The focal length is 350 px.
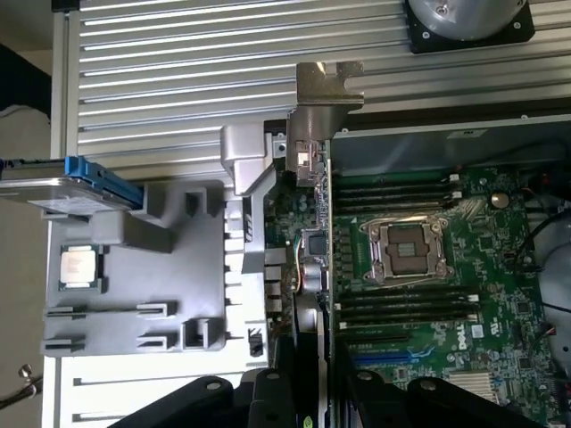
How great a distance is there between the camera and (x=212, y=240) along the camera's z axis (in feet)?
1.409

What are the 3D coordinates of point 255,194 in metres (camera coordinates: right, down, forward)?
(-0.023, -0.019, 0.284)

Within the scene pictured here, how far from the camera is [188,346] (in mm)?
377

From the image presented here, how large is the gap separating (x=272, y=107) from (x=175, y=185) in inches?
6.37

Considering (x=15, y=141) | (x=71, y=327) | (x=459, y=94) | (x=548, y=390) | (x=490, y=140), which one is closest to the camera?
(x=490, y=140)

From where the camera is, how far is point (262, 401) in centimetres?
8.5

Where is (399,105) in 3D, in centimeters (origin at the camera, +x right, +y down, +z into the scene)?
(14.9, -14.7, 45.5)

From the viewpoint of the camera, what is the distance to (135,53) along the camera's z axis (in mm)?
487

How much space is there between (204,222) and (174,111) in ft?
0.522

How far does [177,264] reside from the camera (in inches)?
16.80

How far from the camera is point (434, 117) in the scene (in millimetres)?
270

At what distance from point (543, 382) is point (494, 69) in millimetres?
382

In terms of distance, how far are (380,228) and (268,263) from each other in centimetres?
13.4

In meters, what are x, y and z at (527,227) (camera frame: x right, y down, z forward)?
(0.279, 0.011, 0.398)

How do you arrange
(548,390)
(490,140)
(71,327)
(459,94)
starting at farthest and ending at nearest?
(459,94) → (71,327) → (548,390) → (490,140)

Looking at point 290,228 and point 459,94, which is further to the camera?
point 459,94

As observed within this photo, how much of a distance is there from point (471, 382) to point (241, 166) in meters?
0.333

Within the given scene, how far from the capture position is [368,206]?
16.22 inches

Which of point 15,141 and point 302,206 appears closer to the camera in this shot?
point 302,206

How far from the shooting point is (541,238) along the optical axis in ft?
1.333

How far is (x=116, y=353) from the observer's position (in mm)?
409

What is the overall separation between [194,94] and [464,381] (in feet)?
1.552

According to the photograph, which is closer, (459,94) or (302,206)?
(302,206)
